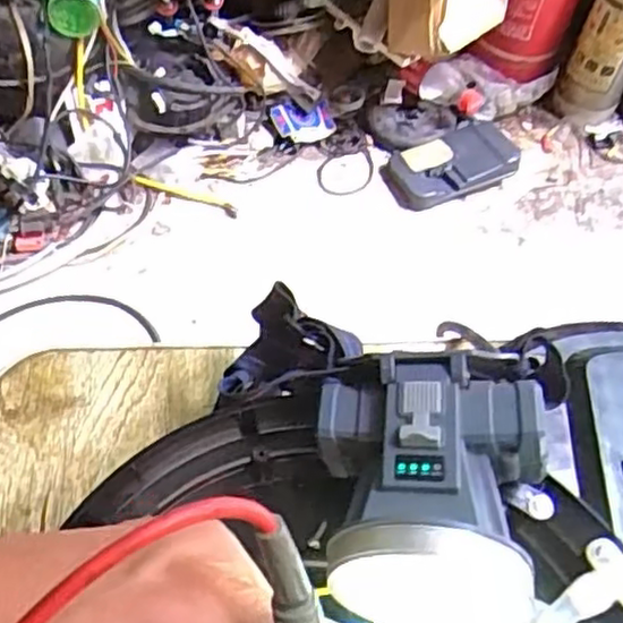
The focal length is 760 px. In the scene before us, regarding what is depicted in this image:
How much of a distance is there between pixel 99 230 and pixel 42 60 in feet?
0.790

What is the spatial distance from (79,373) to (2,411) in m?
0.039

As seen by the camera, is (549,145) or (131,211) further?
(549,145)

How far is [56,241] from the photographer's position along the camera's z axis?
984 millimetres

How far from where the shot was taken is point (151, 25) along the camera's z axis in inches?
40.54

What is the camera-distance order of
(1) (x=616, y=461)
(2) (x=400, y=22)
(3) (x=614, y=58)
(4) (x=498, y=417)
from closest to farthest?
(4) (x=498, y=417) → (1) (x=616, y=461) → (2) (x=400, y=22) → (3) (x=614, y=58)

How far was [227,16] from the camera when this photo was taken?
3.553ft

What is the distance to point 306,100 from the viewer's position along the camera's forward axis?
44.13 inches

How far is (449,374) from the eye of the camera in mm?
253

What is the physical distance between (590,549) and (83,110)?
93.4cm

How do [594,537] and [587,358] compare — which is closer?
[594,537]

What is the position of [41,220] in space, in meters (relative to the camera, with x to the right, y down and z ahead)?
(-0.366, -0.124, 0.985)

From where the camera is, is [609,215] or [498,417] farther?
[609,215]

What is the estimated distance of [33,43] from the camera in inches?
37.44

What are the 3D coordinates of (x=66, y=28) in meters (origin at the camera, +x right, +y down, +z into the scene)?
(-0.323, -0.373, 0.948)

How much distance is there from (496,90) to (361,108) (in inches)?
7.98

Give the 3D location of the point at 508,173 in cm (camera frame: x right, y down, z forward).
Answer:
(27.1, -19.5, 109.3)

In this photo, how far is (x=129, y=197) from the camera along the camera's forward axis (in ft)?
3.409

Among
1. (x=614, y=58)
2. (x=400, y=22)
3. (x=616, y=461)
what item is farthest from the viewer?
(x=614, y=58)

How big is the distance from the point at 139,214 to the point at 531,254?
0.540 m

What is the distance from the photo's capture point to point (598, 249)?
1.084m

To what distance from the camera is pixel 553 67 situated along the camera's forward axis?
118.5cm

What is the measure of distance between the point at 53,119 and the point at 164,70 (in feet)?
0.563
